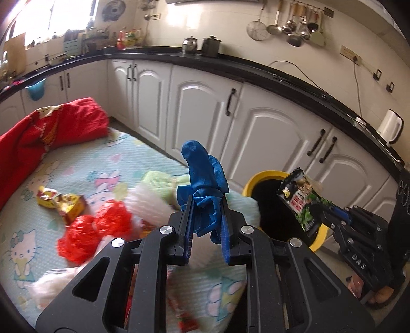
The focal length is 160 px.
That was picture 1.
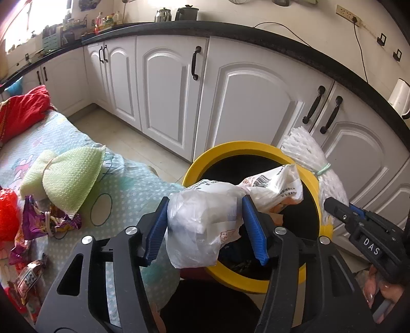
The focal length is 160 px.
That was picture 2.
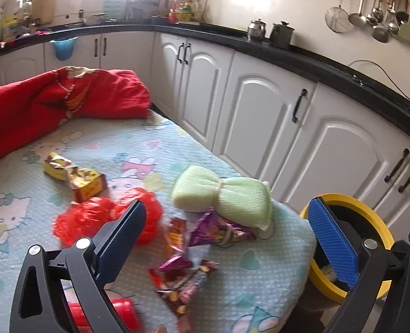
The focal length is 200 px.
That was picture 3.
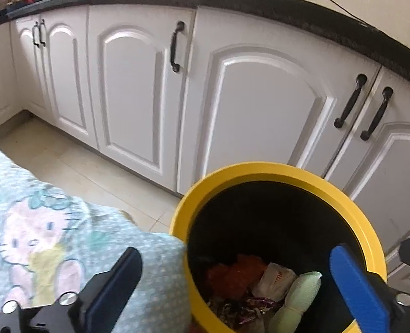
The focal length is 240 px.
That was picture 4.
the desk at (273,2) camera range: 34.5cm
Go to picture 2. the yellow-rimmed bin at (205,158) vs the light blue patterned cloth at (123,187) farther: the yellow-rimmed bin
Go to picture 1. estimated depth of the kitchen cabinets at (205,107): 72.3cm
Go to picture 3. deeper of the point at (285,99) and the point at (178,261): the point at (285,99)
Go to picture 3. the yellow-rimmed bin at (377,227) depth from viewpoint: 32.7cm
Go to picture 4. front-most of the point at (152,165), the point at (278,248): the point at (278,248)
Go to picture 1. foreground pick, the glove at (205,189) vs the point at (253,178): the glove at (205,189)
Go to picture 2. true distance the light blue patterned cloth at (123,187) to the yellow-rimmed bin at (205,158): 14.8cm
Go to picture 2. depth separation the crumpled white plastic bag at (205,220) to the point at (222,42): 27.6cm
